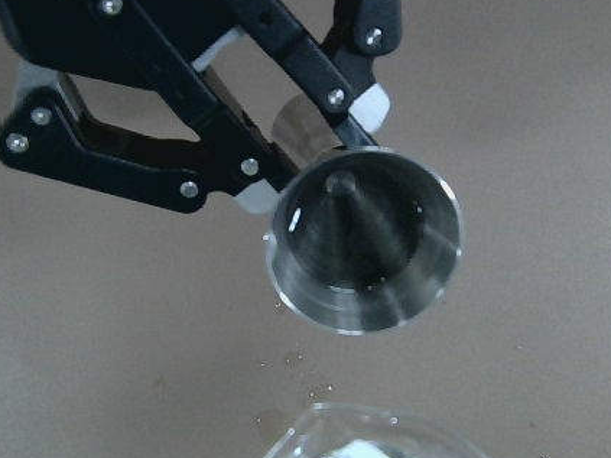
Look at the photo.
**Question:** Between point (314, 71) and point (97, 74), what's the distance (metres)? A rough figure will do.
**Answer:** 0.06 metres

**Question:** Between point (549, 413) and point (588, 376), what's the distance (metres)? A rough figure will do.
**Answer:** 0.03 metres

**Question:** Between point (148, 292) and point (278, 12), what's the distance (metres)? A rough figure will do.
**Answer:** 0.24 metres

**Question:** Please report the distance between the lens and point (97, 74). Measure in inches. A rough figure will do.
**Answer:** 7 inches

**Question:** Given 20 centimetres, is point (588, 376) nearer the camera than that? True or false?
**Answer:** False

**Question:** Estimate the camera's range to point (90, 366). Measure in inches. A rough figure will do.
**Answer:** 15 inches

